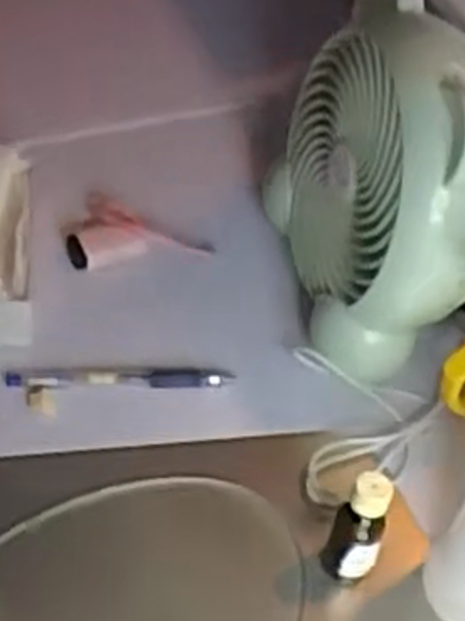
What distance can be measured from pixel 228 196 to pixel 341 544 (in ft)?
1.057

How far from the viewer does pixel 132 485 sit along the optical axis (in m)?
0.653

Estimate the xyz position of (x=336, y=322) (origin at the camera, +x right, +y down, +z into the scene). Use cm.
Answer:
(6.0, 0.7, 69.5)

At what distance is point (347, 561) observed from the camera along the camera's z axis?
60.9cm

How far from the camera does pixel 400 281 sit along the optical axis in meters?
0.660

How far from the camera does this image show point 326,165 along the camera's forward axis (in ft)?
2.305

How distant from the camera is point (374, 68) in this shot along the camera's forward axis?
683 millimetres

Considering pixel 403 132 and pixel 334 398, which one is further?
pixel 334 398

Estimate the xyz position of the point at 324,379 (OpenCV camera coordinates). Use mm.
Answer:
(55, 42, 712)

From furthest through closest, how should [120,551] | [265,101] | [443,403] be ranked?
1. [265,101]
2. [443,403]
3. [120,551]

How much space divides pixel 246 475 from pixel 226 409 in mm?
45

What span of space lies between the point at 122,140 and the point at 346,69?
251 mm

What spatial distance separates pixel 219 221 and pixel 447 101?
0.827 ft

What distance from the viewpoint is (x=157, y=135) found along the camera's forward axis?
89.7 centimetres

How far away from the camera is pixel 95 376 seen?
2.347ft

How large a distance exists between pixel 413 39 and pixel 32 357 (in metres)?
0.297

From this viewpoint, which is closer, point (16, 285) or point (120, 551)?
point (120, 551)

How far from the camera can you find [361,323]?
2.248 feet

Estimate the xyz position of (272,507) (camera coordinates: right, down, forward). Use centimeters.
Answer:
(2.2, 11.0, 65.4)

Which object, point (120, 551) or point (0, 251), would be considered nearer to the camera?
point (120, 551)

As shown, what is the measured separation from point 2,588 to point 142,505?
0.089 m

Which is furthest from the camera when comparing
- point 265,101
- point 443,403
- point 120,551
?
point 265,101

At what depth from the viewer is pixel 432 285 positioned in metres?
0.655
